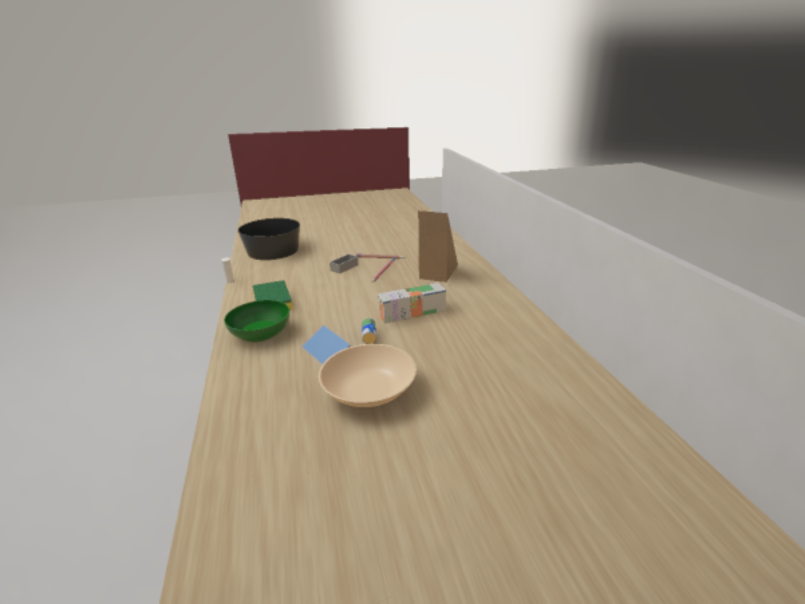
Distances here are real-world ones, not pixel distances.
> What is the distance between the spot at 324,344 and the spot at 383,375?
approx. 13.3 centimetres
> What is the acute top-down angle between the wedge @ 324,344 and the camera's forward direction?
approx. 38 deg
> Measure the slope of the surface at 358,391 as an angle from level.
approx. 0 deg
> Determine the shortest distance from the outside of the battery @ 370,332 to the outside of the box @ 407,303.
approx. 2.6 centimetres
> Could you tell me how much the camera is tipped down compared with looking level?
approx. 28 deg
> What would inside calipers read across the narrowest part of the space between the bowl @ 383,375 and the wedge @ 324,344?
approx. 2.7 centimetres
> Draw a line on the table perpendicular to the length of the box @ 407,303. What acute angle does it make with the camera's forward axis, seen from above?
approx. 20 deg
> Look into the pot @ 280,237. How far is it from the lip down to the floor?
approx. 6.6 centimetres
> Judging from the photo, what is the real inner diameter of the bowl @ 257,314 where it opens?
approx. 11.2 centimetres
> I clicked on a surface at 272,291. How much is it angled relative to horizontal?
approx. 0 deg
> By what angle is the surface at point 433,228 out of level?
approx. 90 deg
